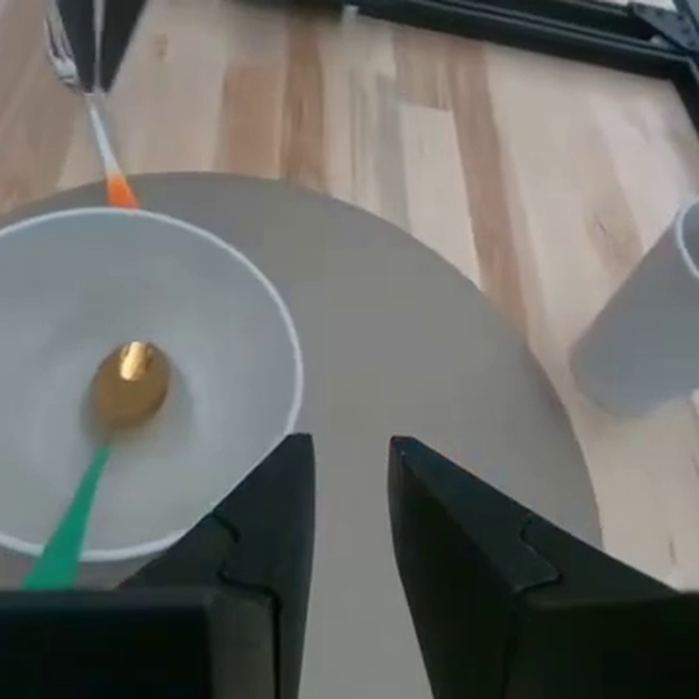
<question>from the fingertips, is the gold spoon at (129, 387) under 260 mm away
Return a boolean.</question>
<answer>true</answer>
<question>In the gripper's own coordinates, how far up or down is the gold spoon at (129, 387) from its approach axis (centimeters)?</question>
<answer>6.1 down</answer>
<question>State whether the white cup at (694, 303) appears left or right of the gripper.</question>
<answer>right</answer>
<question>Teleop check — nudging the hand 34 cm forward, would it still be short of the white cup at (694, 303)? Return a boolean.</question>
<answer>false</answer>
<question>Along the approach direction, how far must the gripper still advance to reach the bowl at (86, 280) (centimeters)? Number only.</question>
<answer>18.8</answer>
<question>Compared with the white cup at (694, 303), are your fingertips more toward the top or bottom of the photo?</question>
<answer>bottom</answer>
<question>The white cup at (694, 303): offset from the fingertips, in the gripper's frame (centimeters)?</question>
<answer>16.9 right / 2.2 down / 17.5 forward</answer>
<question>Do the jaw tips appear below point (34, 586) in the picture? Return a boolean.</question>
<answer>false</answer>
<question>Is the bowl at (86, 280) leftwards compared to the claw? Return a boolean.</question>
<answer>true</answer>
